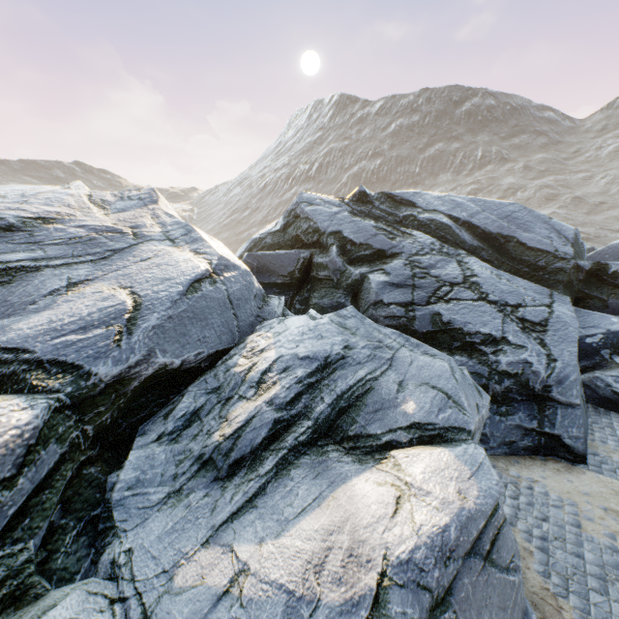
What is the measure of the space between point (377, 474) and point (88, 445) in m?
4.81

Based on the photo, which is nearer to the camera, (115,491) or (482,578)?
(482,578)

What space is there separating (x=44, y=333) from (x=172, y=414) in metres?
2.67

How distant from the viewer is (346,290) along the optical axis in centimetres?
1138

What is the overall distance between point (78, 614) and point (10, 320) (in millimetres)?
5131

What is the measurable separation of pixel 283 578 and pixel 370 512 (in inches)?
48.8

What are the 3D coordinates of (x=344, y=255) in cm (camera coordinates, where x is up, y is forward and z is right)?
(204, 1175, 134)

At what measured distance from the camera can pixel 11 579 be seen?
363 centimetres

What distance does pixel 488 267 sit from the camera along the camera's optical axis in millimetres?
10578

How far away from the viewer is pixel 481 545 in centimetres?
373

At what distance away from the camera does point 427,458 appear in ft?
15.0

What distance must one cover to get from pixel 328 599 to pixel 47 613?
2.97 metres

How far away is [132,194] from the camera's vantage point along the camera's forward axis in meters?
11.7

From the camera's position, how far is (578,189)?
5028cm

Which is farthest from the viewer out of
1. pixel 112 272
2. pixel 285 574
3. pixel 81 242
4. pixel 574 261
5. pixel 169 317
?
pixel 574 261

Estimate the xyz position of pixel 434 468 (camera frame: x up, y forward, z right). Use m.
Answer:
(-2.26, 4.39, 1.78)

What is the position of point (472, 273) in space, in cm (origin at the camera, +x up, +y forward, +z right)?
(121, 1030, 542)

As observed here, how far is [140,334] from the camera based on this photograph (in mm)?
5535

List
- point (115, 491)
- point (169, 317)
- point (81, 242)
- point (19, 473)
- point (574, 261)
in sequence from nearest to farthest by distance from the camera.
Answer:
point (19, 473), point (115, 491), point (169, 317), point (81, 242), point (574, 261)

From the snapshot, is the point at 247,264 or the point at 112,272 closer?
the point at 112,272

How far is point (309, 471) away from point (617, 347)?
461 inches

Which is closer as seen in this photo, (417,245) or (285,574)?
(285,574)

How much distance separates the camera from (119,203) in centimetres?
1098
